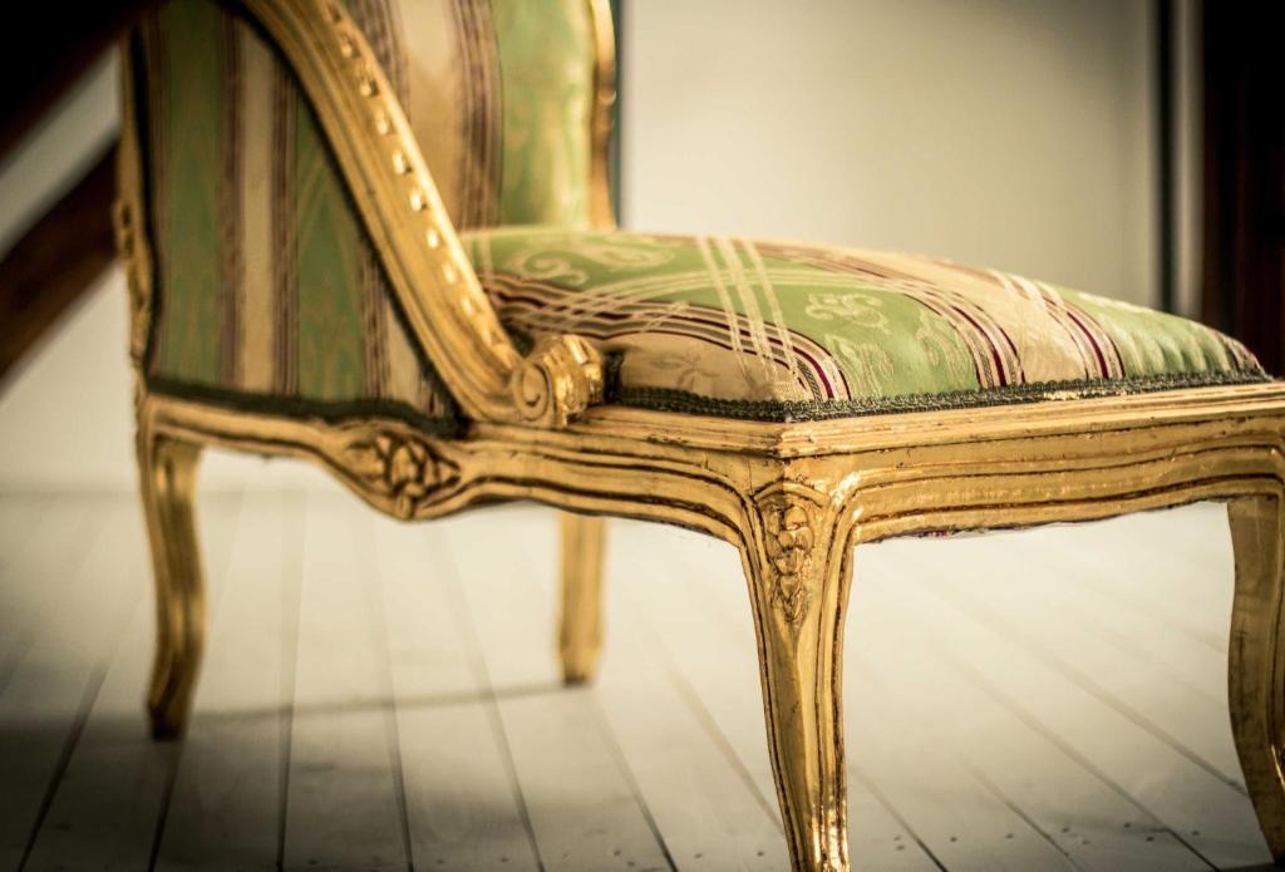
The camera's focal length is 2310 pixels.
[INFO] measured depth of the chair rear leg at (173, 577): 226cm
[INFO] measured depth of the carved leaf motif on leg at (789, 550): 156cm
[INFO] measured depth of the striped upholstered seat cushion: 162cm
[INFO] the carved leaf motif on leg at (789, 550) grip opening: 3cm
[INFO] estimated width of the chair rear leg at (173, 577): 4cm
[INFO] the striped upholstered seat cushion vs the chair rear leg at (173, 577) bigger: the striped upholstered seat cushion
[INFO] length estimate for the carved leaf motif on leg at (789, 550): 9cm
